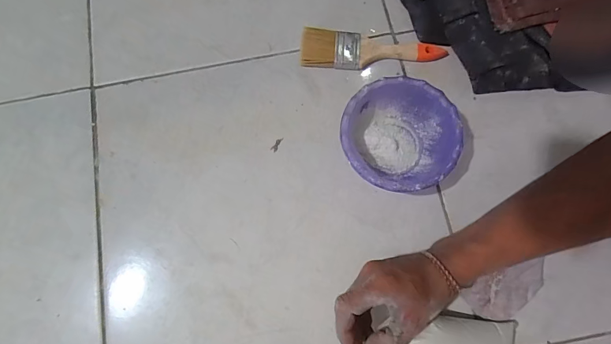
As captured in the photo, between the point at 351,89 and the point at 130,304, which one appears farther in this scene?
the point at 351,89

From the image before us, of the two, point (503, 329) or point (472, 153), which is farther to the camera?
point (472, 153)

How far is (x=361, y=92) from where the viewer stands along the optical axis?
1.282ft

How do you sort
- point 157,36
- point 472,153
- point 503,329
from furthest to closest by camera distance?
point 157,36
point 472,153
point 503,329

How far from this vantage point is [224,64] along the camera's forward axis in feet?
1.518

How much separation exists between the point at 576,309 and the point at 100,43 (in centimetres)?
66.4

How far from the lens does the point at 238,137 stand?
440 millimetres

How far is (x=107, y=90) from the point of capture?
18.00 inches

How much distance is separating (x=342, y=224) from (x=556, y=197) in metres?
0.208

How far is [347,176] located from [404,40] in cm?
20.2

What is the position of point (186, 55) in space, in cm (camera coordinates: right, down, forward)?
(-15.9, -15.5, 46.8)

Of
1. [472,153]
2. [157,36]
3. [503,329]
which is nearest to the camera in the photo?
[503,329]

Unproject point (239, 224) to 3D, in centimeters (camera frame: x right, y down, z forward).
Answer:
(-7.7, 6.2, 41.2)

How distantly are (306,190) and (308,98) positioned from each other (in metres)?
0.117

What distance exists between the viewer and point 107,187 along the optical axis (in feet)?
1.401

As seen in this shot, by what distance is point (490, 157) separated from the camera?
427 mm

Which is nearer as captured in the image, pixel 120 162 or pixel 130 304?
pixel 130 304

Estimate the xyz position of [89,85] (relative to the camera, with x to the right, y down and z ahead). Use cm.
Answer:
(-28.4, -11.4, 46.2)

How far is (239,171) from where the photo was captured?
43.0 centimetres

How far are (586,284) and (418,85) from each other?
288 mm

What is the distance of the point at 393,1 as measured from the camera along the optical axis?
484mm

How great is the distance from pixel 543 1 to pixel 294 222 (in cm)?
41.6

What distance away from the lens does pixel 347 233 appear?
409 millimetres
